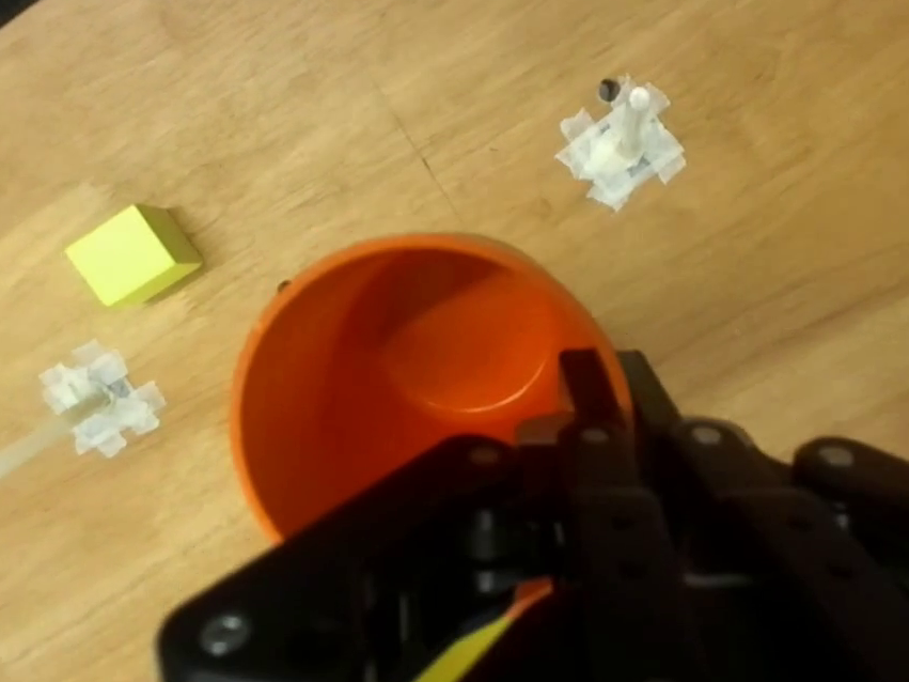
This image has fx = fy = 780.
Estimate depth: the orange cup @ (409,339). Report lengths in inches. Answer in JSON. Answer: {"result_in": 8.7}
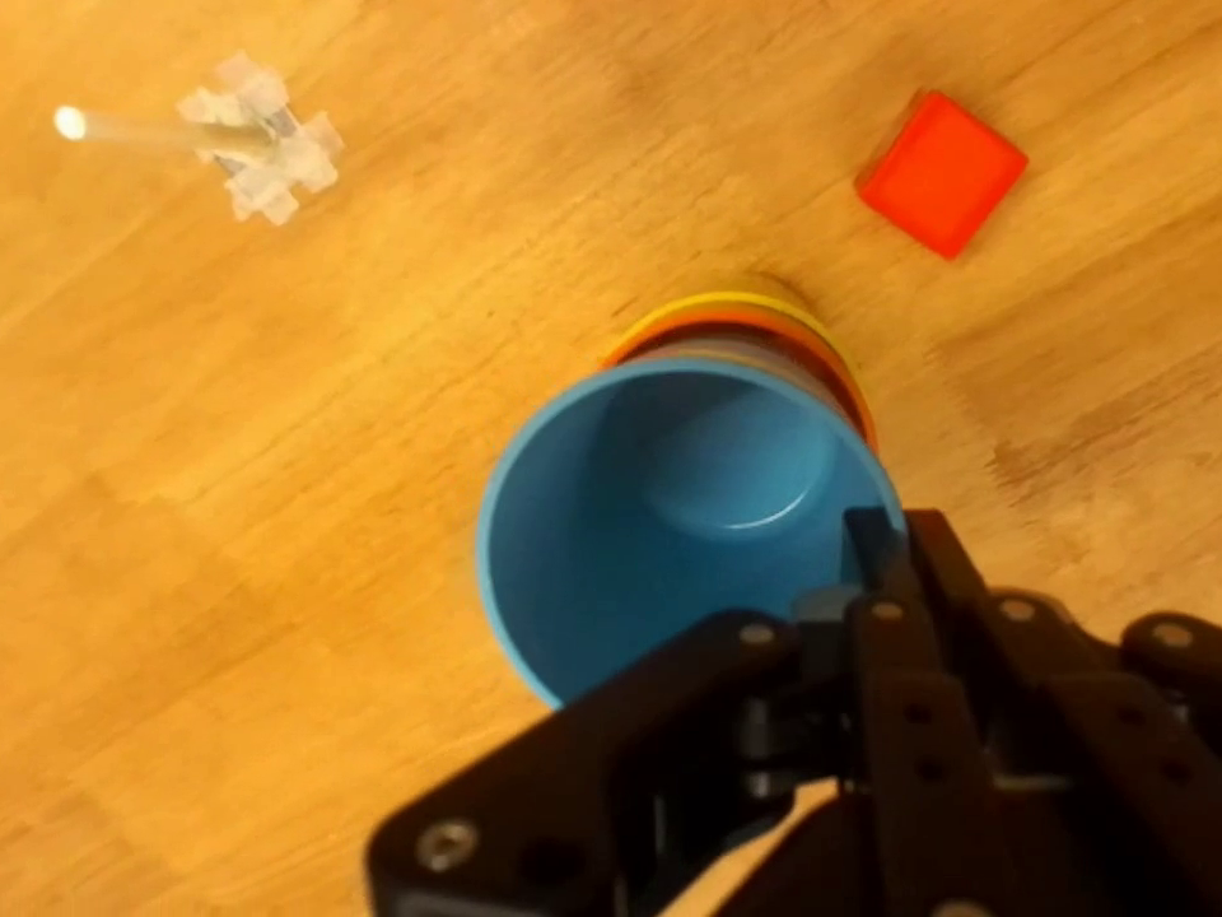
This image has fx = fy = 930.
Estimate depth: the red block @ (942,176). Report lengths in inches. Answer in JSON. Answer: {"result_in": 10.9}
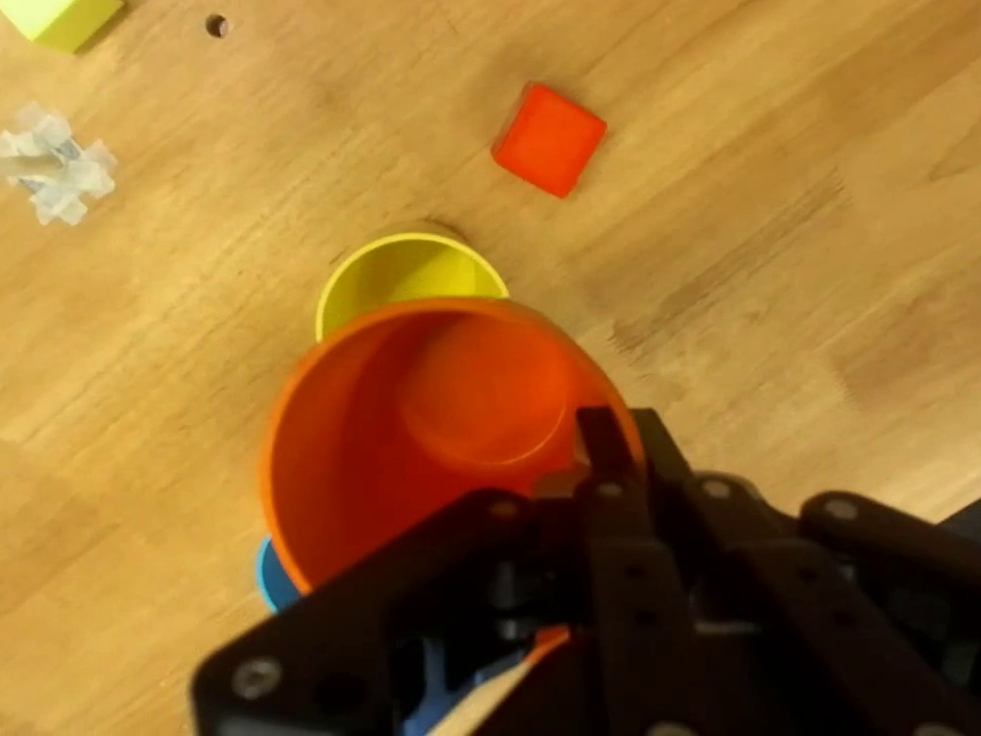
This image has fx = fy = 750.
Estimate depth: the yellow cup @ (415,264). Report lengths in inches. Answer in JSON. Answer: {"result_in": 13.5}
